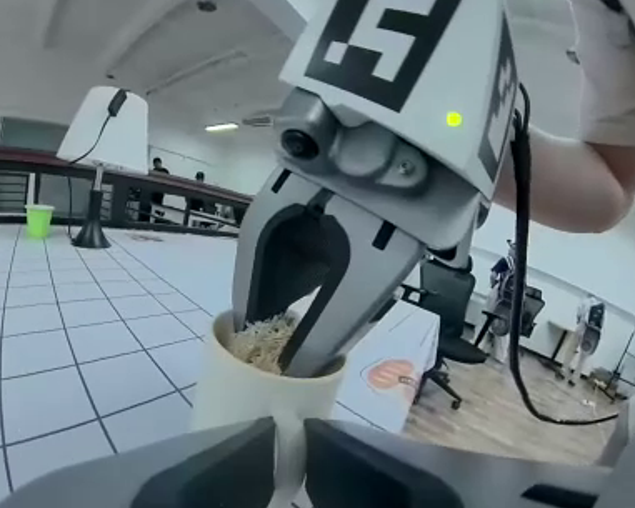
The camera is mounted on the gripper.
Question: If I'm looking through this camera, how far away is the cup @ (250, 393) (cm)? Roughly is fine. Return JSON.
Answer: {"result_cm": 11}

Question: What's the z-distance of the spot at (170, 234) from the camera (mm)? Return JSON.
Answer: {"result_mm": 903}

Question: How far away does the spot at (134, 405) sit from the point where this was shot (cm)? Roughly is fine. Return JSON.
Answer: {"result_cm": 14}

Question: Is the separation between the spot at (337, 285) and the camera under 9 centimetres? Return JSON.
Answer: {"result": false}

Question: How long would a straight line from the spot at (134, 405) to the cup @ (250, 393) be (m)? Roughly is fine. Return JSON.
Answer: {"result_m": 0.12}

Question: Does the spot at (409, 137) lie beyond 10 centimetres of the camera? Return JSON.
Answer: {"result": false}

